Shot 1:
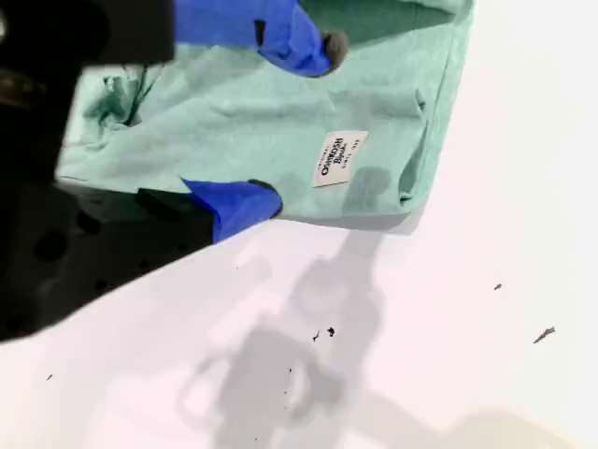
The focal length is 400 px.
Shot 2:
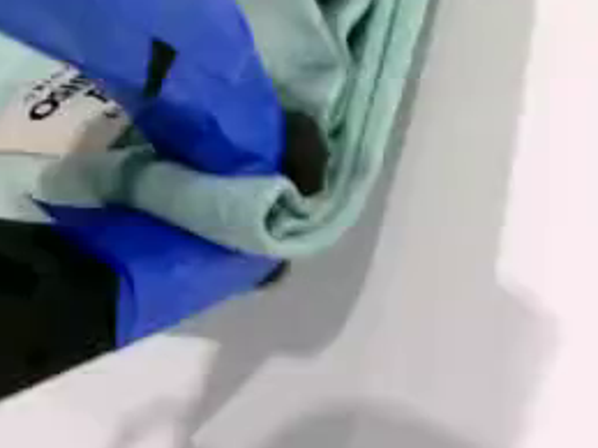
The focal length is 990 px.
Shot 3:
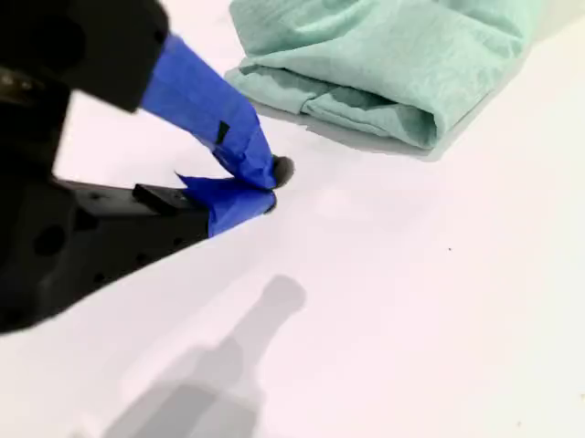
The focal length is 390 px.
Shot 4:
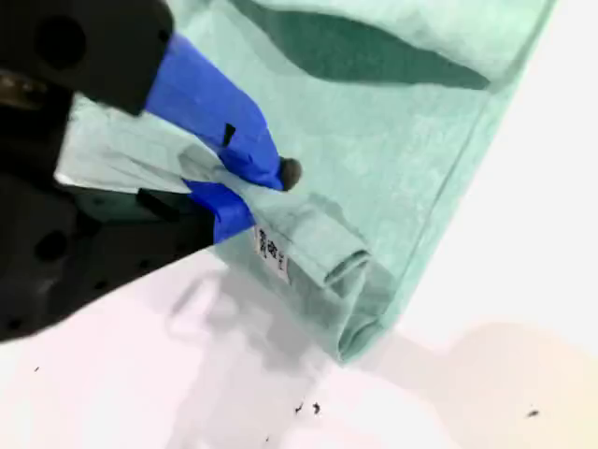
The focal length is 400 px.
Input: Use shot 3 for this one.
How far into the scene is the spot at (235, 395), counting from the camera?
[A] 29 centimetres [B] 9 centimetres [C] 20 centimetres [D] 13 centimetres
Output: [D] 13 centimetres
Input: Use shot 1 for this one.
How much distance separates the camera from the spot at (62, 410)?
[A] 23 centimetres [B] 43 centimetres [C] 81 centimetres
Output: [A] 23 centimetres
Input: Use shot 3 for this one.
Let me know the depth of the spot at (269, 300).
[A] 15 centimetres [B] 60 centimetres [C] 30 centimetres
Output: [A] 15 centimetres
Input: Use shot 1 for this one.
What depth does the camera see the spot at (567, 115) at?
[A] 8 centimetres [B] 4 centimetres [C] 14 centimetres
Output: [C] 14 centimetres
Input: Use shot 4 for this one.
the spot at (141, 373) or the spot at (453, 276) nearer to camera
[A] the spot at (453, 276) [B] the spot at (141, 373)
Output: [A] the spot at (453, 276)
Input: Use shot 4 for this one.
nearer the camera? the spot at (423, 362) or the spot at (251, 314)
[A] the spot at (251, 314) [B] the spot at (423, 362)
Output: [B] the spot at (423, 362)
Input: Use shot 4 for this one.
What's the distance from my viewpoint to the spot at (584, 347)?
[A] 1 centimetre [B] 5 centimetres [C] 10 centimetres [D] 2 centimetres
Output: [C] 10 centimetres
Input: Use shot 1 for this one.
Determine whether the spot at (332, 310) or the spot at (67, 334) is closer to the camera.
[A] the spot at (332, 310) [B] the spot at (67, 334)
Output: [A] the spot at (332, 310)
